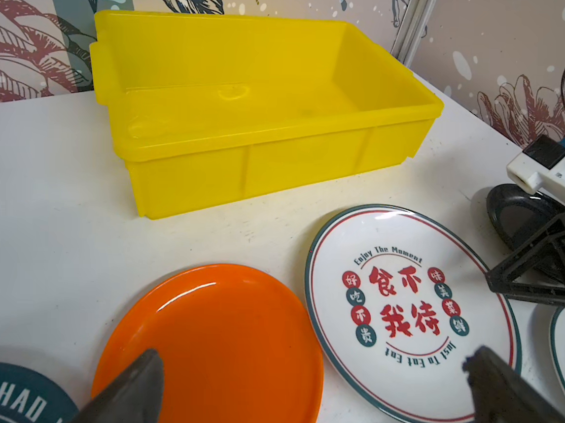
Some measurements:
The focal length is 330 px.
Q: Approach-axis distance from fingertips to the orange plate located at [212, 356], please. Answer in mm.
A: 101 mm more.
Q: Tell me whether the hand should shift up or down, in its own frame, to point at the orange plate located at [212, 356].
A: Move the gripper down.
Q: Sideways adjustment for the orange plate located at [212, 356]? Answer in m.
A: 0.076 m left, approximately.
